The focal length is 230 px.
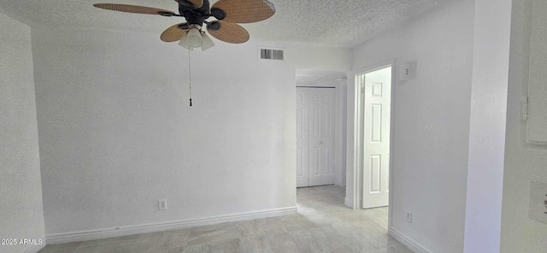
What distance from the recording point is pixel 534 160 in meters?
0.66

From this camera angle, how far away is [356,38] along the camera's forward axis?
284cm

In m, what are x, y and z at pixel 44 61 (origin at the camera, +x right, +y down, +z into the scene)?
(-2.37, -0.67, 2.37)

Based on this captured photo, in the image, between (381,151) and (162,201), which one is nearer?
(162,201)

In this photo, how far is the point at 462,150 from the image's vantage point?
1.83 m

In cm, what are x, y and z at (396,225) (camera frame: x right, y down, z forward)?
(138, 111, 256)

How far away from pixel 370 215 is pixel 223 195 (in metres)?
2.01

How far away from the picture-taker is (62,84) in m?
2.41

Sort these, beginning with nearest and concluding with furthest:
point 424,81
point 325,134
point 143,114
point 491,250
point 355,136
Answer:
point 491,250, point 424,81, point 143,114, point 355,136, point 325,134

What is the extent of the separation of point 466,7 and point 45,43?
154 inches

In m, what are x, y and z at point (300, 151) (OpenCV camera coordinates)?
(0.51, 0.48, 4.36)

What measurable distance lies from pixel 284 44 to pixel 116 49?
195cm

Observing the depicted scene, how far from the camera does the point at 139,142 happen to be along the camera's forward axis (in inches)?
103

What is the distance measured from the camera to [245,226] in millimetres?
2807

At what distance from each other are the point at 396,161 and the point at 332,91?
2.20 metres

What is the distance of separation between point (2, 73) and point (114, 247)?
1909 millimetres

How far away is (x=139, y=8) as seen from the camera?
132 cm

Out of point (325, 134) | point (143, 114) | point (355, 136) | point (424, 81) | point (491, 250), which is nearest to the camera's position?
point (491, 250)

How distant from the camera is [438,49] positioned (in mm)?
2014

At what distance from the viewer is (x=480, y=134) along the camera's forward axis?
1729 millimetres

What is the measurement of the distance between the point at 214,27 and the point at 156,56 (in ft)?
4.60

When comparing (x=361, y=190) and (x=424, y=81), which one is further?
(x=361, y=190)

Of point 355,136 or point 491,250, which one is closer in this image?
point 491,250
